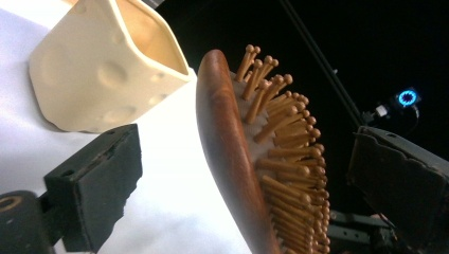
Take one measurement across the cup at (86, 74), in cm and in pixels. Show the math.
Real span ≈ 13.6 cm
Endpoints: (40, 107), (163, 20)
Span in pixels = √((163 − 40)² + (107 − 20)²) = 151 px
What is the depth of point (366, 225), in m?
0.195
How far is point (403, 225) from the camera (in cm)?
7.4
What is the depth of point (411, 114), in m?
0.973
